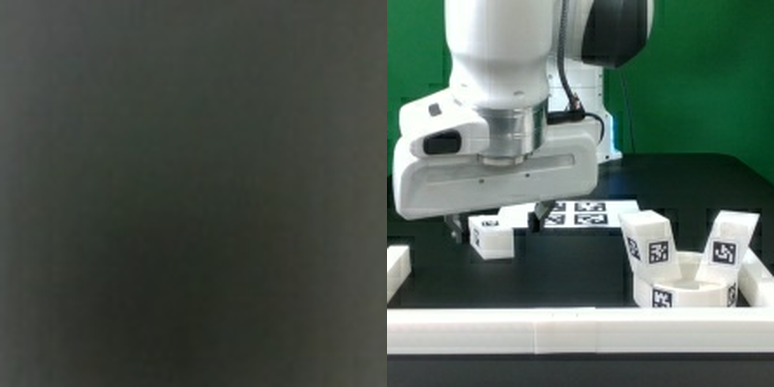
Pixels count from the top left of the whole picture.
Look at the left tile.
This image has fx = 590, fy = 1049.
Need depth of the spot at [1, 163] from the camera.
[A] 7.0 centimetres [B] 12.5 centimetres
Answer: B
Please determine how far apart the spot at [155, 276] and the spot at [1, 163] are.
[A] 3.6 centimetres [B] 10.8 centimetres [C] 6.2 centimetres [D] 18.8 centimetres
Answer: A
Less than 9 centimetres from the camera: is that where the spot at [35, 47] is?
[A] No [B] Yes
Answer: A
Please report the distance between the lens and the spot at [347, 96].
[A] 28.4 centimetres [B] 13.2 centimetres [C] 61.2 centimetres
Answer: B
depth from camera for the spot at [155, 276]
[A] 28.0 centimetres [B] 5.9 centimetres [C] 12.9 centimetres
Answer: C
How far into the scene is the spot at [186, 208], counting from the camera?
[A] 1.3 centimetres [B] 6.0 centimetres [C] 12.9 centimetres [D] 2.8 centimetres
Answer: C
